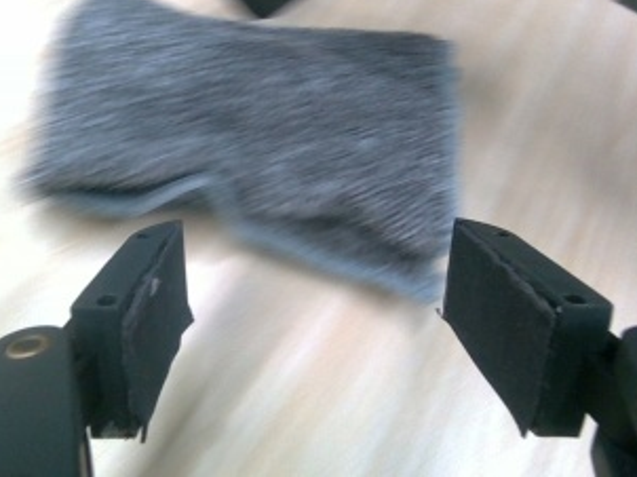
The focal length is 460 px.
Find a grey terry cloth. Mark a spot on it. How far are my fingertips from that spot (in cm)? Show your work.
Where the fingertips would meet: at (311, 254), depth ~ 11.4 cm
Grey terry cloth: at (277, 123), depth ~ 16.5 cm
Ahead = object depth - fingertip depth = 16.5 - 11.4 = 5.1 cm
Right of the fingertips ~ -0.8 cm
Down from the fingertips ~ -4.4 cm
Distance = sqrt(ahead**2 + right**2 + down**2) = sqrt(5.1**2 + (-0.8)**2 + (-4.4)**2) = 6.8 cm
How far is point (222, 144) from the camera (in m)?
0.156
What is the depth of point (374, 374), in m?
0.150
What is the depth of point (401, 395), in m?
0.148
